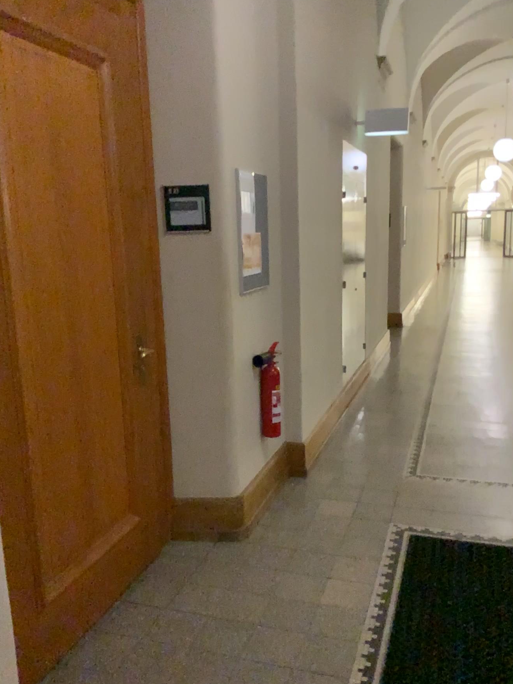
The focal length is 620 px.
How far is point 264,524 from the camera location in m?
3.26

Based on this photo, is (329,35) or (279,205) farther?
(329,35)

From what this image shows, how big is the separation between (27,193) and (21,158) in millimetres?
109

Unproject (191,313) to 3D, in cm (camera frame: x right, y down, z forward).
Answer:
(-31, -13, 296)

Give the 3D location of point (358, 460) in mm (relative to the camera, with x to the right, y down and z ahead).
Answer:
(679, 788, 4127)

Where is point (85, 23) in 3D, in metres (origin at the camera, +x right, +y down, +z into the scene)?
(-0.64, -1.20, 2.34)

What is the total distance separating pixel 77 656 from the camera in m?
2.27

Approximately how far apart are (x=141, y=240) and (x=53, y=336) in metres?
0.76

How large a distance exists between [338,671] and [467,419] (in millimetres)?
3101

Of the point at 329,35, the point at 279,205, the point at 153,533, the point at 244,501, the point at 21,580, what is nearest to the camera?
the point at 21,580

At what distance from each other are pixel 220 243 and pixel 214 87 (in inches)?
27.0

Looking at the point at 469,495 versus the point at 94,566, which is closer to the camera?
the point at 94,566

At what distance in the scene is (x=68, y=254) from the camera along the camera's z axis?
7.41 feet

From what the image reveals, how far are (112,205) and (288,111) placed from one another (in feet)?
5.14

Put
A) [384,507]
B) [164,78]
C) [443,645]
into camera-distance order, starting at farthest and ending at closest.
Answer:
[384,507], [164,78], [443,645]

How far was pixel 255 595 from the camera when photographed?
2.61 m

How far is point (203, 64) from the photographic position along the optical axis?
9.13 feet

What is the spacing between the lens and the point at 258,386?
3.35m

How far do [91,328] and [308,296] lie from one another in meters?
1.84

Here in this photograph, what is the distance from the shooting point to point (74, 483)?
7.64 ft

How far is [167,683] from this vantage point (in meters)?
2.10

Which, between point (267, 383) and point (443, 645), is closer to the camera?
point (443, 645)

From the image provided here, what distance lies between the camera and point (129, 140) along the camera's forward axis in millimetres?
2684
